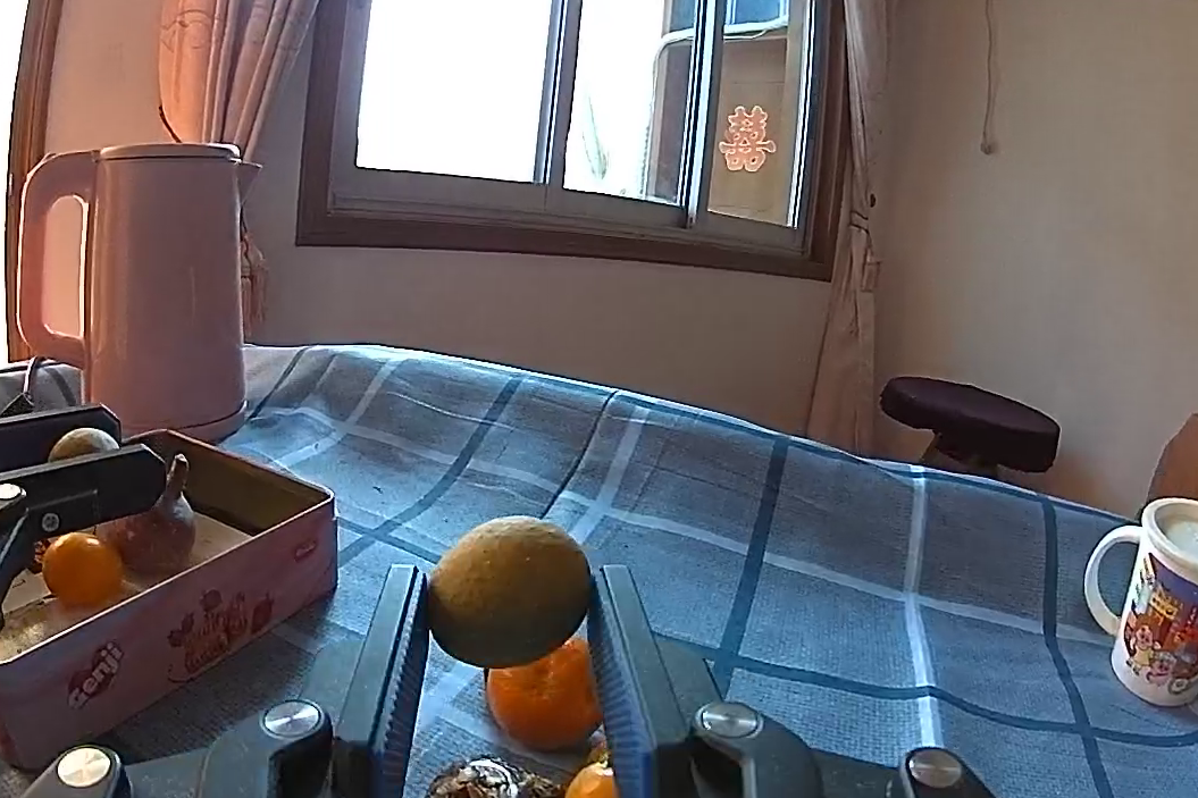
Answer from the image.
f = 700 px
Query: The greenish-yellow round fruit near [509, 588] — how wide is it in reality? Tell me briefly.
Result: 2.7 cm wide.
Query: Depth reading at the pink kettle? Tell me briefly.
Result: Depth: 46.4 cm.
